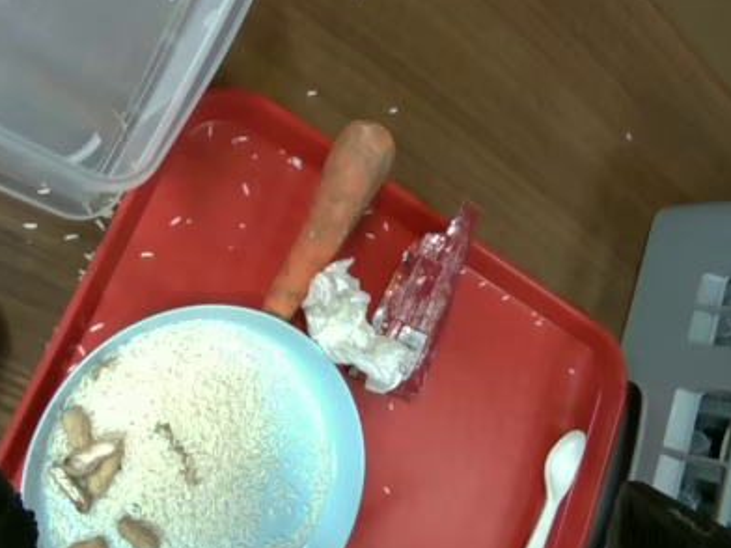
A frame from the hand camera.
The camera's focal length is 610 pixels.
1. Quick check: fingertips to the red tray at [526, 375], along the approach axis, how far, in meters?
0.308 m.
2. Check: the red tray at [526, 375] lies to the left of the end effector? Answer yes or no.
No.
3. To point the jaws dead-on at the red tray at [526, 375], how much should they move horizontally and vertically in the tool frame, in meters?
Right 0.152 m, then down 0.176 m.
